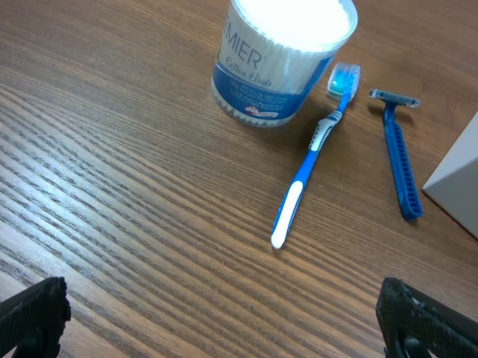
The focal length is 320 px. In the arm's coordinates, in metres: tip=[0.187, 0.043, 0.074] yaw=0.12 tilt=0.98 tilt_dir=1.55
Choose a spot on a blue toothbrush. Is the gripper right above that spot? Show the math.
Blue toothbrush: at (345, 76)
Going straight down, the gripper lands at: (185, 322)
Error right in the picture ≈ 0.124 m
Error up in the picture ≈ 0.201 m
Picture right, in the arm's axes = (cos(yaw), sin(yaw)) = (cos(0.12), sin(0.12)) = (0.993, 0.120)
Picture up, in the arm's axes = (-sin(yaw), cos(yaw)) = (-0.120, 0.993)
Move = error right · picture right + error up · picture up = 0.124 · (0.993, 0.120) + 0.201 · (-0.120, 0.993) = (0.099, 0.214) m
Target = tip + move = (0.187, 0.043) + (0.099, 0.214) = (0.286, 0.257) m
Distance to move = √(0.099² + 0.214²) = 0.236 m
Lined up (within 0.02 m)? 0.236 ≥ 0.02, so no
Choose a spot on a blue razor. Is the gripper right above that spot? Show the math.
Blue razor: at (393, 99)
Going straight down, the gripper lands at: (185, 322)
Error right in the picture ≈ 0.162 m
Error up in the picture ≈ 0.176 m
Picture right, in the arm's axes = (cos(yaw), sin(yaw)) = (cos(0.12), sin(0.12)) = (0.993, 0.120)
Picture up, in the arm's axes = (-sin(yaw), cos(yaw)) = (-0.120, 0.993)
Move = error right · picture right + error up · picture up = 0.162 · (0.993, 0.120) + 0.176 · (-0.120, 0.993) = (0.140, 0.194) m
Target = tip + move = (0.187, 0.043) + (0.140, 0.194) = (0.327, 0.237) m
Distance to move = √(0.140² + 0.194²) = 0.239 m
Lined up (within 0.02 m)? 0.239 ≥ 0.02, so no
